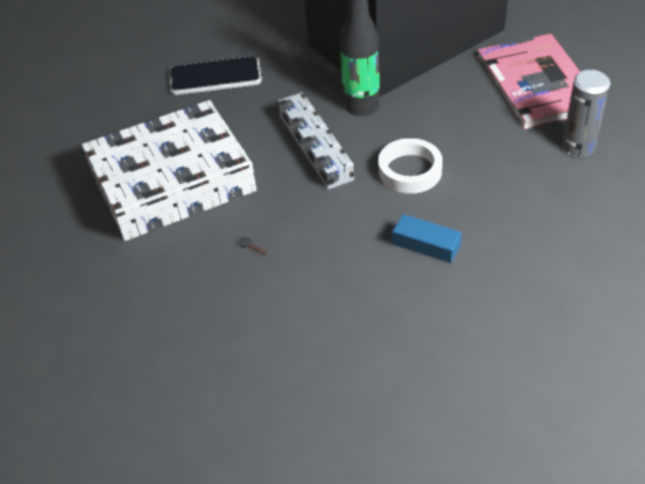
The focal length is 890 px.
In camera coordinates, the box located at (169,169) has a depth of 4.4 feet.
Judging by eye, the can located at (585,112) is 4.3 feet from the camera.
distance from the bottle located at (359,53) to the book located at (532,78) is roughly 1.0 feet
The distance of the can located at (585,112) from the box located at (169,169) is about 2.1 feet.
